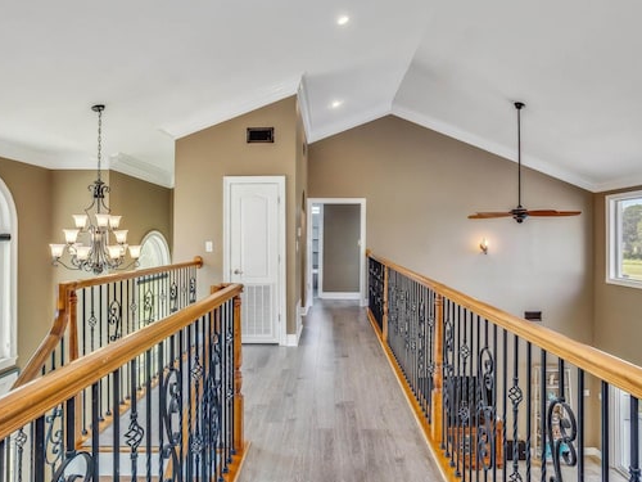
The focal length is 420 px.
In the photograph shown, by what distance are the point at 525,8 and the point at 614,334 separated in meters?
5.81

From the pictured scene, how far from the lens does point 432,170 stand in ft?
25.3

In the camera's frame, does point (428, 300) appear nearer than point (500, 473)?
Yes

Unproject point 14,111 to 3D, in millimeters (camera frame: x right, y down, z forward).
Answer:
(-2997, -1274, 4179)

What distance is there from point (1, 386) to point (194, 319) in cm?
469

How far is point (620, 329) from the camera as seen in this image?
6.81 metres

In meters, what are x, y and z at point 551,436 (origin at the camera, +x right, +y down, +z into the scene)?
(0.75, 0.63, 1.36)

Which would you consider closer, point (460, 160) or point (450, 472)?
point (450, 472)

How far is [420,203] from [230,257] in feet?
13.0

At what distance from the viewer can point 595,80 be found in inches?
173

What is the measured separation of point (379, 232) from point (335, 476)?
18.5ft

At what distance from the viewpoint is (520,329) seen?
149 cm

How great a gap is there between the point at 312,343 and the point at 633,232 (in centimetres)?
565

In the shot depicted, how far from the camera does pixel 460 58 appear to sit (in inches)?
196

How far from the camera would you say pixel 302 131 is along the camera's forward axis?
613cm

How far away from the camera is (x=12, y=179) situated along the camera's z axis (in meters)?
5.21

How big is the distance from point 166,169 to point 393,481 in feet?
21.4

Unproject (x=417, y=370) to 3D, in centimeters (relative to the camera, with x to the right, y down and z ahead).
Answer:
(77, 102, 332)

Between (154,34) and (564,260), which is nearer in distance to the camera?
(154,34)

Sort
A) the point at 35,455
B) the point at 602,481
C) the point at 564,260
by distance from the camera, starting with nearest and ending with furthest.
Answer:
the point at 35,455 < the point at 602,481 < the point at 564,260

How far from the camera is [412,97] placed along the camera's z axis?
6881 mm

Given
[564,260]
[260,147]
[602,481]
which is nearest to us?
[602,481]

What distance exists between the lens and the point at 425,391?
10.1 feet
